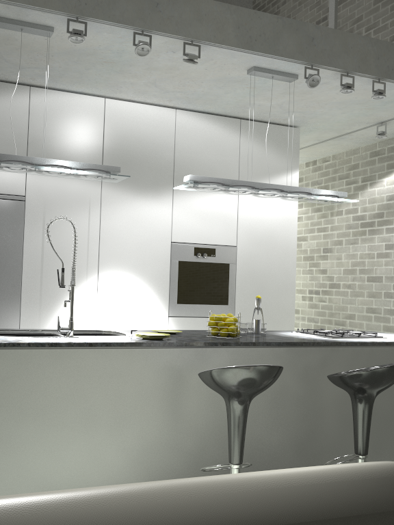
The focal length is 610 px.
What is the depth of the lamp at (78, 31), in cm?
385.8
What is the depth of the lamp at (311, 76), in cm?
451.9
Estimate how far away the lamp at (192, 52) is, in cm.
417.3
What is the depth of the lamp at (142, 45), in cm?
401.8
